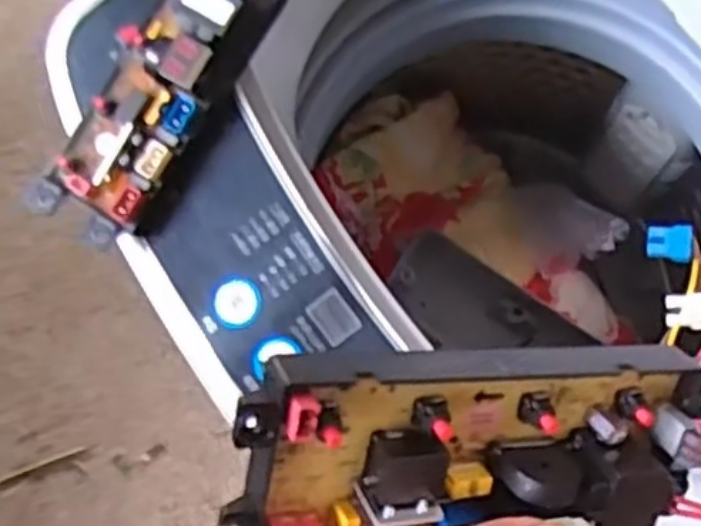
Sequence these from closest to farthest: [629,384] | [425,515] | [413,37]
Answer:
[425,515] < [629,384] < [413,37]

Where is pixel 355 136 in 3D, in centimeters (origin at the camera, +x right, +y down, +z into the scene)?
(0.5, -10.4, 75.6)

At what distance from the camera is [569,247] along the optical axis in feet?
2.691

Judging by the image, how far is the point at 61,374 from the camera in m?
1.232

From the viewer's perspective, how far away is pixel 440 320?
79.3 centimetres

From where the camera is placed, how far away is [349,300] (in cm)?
42.5

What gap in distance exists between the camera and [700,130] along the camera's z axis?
0.595m

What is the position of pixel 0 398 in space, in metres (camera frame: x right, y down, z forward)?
(-0.445, 0.173, 1.171)

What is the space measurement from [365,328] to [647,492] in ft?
0.558

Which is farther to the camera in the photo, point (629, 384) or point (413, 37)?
point (413, 37)

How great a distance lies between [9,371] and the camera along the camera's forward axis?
46.37 inches

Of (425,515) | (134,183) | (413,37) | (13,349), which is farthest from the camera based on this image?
(13,349)

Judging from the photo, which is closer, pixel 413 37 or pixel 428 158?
pixel 413 37

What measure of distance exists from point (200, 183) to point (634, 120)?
15.26 inches

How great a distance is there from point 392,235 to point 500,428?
21.68 inches

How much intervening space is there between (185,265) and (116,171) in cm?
5.5

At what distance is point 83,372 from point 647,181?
0.820 m

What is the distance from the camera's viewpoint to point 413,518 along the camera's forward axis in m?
0.255

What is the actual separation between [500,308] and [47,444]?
68.4cm

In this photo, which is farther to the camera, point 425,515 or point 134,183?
point 134,183

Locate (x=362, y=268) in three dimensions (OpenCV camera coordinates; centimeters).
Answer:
(0.6, 0.3, 43.5)

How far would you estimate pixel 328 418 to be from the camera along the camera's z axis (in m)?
0.240

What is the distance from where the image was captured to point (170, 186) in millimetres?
449
